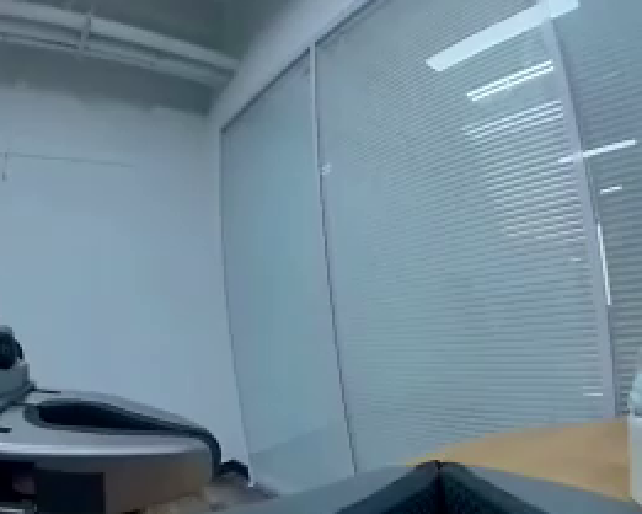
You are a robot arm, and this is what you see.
Depth of the surface at (613, 207) from the viewer?
=> Around 0.70 m.
Depth of the surface at (352, 220) from the viewer?
=> Around 1.48 m.
Depth of the surface at (225, 335) from the viewer?
=> Around 2.46 m.
Depth of the surface at (296, 343) from the viewer?
=> Around 1.80 m.
Depth of the surface at (333, 470) from the viewer?
=> Around 1.60 m.
Depth of the surface at (478, 40) from the viewer?
=> Around 1.03 m.
